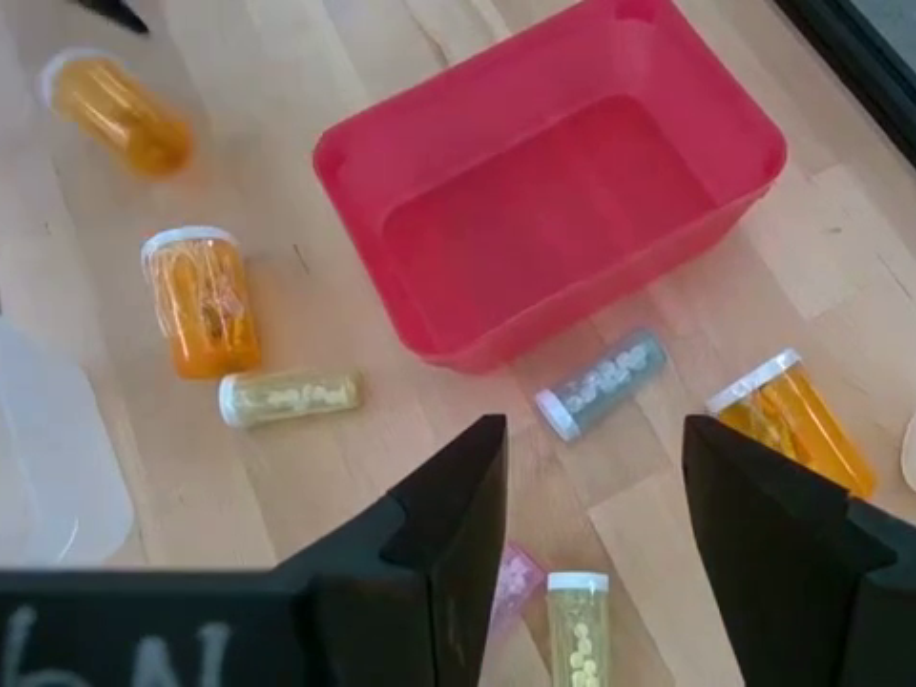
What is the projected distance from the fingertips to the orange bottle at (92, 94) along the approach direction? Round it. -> Around 0.25 meters.
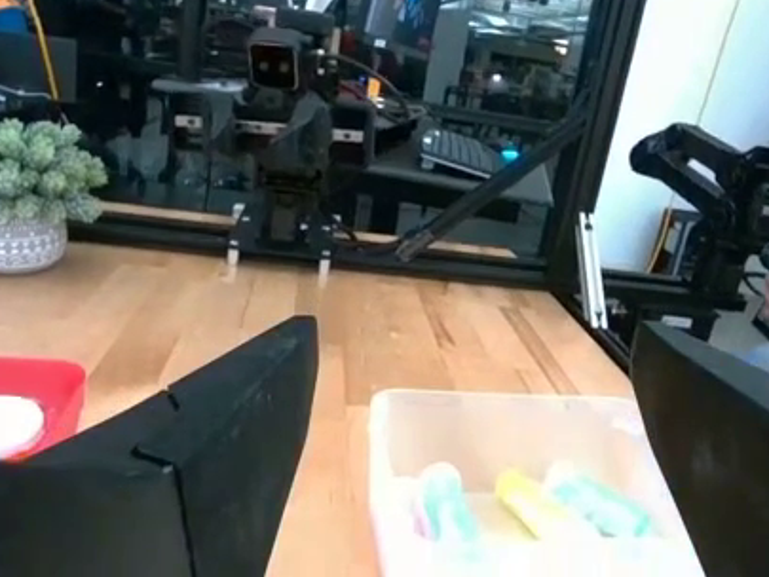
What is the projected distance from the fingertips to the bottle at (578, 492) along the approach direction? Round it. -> Around 0.21 meters.
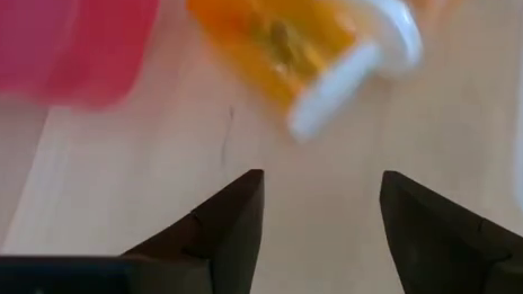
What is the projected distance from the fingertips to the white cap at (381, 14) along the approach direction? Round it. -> Around 0.04 meters.
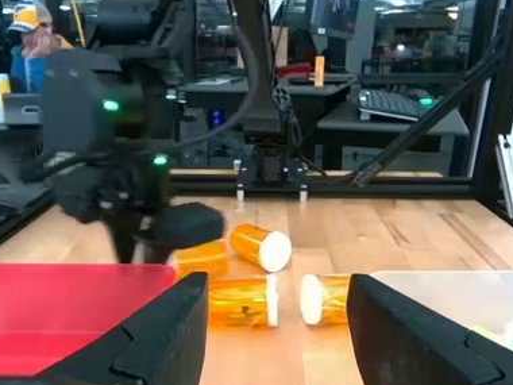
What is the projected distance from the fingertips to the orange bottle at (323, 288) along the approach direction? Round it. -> Around 0.26 meters.
